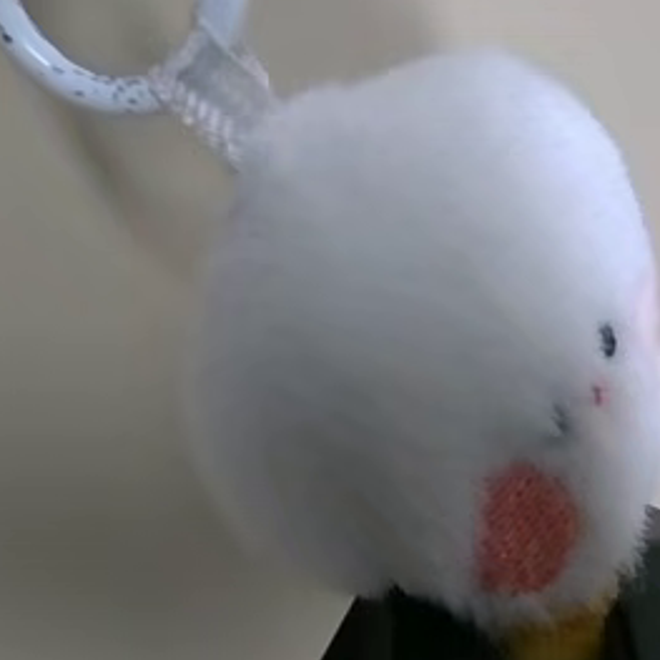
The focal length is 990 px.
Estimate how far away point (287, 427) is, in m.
0.070
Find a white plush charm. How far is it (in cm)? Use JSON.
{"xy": [417, 324], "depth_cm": 6.5}
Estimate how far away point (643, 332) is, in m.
0.069
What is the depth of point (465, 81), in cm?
7.1
